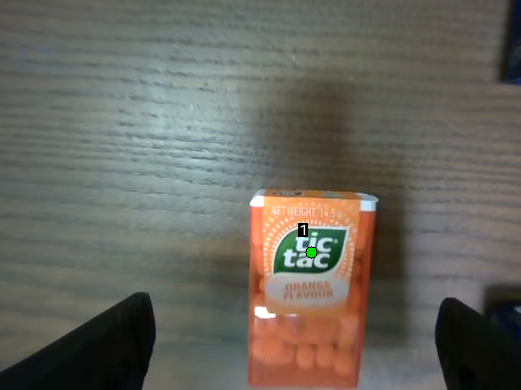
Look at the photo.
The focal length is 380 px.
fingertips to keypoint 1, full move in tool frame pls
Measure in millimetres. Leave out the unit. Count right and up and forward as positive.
5, 8, 19
